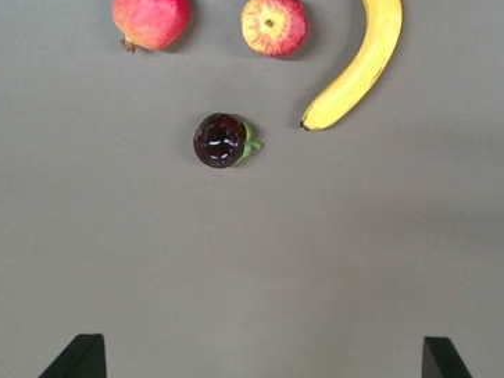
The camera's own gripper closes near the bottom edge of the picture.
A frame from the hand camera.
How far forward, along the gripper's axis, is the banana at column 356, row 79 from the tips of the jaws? 16.8 in.
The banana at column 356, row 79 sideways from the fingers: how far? 2.9 in right.
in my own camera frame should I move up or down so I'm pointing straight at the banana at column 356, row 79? Up.
